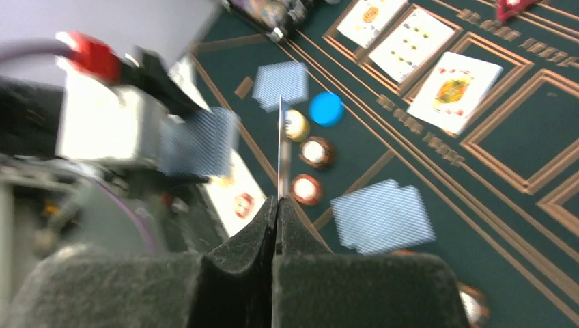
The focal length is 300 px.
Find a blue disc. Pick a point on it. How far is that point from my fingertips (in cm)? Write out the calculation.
Where the fingertips would meet: pixel (280, 203), depth: about 14.9 cm
Blue disc: pixel (326, 108), depth: about 44.0 cm
Ahead = object depth - fingertip depth = 44.0 - 14.9 = 29.1 cm
Right of the fingertips: about 5.8 cm
Down from the fingertips: about -10.3 cm
Distance = sqrt(ahead^2 + right^2 + down^2) = sqrt(29.1^2 + 5.8^2 + (-10.3)^2) = 31.4 cm
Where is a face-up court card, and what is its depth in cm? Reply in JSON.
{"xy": [371, 15], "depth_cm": 44.2}
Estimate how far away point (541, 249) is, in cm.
27.4
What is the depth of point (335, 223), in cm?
39.4
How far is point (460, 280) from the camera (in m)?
0.303
